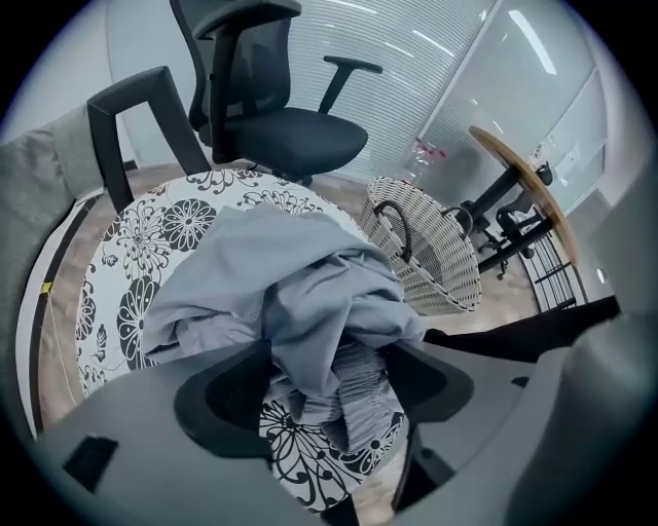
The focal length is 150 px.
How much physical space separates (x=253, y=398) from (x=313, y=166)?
40.6 cm

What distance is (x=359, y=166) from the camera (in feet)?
3.430

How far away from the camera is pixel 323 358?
0.071 m

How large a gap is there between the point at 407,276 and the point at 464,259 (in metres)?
0.295

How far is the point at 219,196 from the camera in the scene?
16.6 cm

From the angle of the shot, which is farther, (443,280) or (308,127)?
(443,280)

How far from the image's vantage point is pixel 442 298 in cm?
26.9

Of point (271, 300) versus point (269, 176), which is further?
point (269, 176)

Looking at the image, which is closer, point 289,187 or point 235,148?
point 289,187

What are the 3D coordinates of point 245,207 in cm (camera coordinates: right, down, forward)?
(-10.4, -7.3, 17.1)

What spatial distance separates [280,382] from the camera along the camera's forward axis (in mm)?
79

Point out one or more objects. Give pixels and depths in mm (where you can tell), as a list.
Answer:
- round wooden table (514, 175)
- black office chair (277, 124): 331 mm
- white wicker basket (427, 256): 567 mm

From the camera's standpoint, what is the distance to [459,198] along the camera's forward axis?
121.6cm

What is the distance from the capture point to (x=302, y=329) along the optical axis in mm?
75

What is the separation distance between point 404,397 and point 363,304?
5.8 cm

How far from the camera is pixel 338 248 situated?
0.289 ft

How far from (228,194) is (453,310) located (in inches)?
18.38

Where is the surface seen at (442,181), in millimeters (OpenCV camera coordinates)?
(985, -741, 1080)
